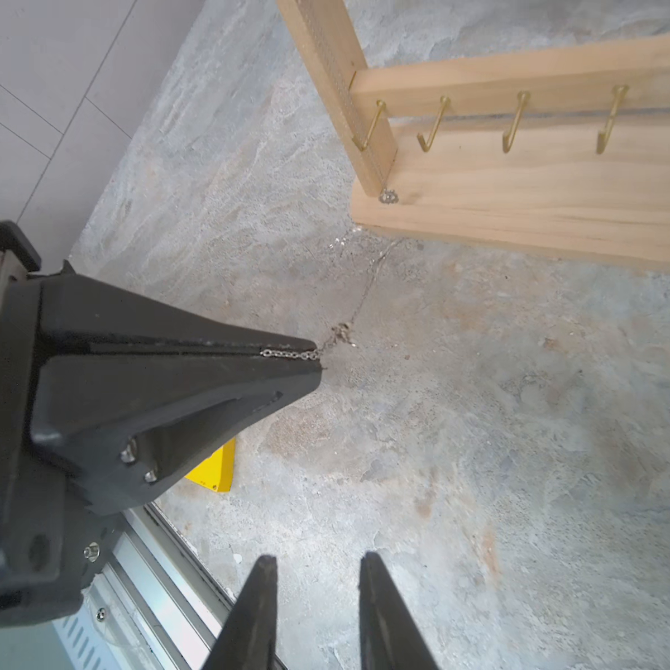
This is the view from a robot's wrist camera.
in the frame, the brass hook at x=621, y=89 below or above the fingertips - above
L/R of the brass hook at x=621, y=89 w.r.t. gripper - right
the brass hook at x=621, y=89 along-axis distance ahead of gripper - 6 inches
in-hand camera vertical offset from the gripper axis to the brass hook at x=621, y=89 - up 4 inches
